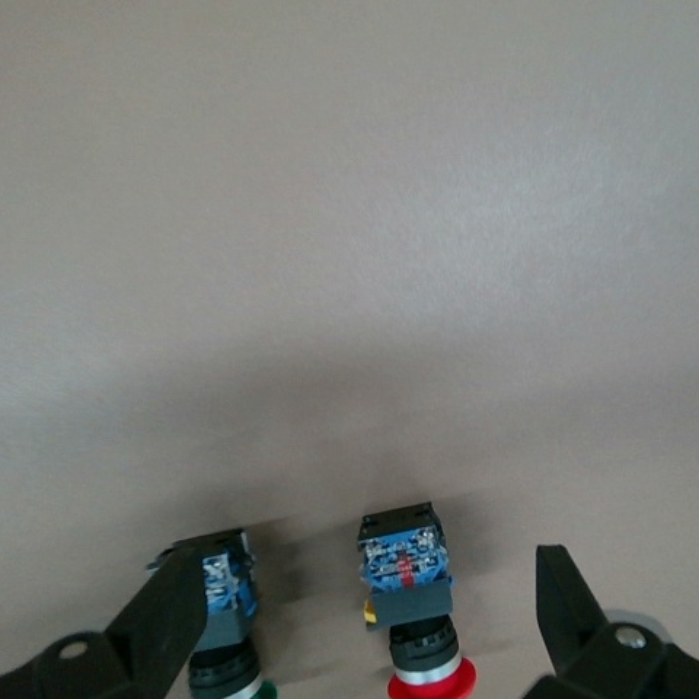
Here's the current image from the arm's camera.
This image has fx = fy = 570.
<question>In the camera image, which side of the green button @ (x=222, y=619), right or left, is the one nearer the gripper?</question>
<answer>right</answer>
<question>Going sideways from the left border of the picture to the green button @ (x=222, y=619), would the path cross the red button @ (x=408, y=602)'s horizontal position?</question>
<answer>no</answer>
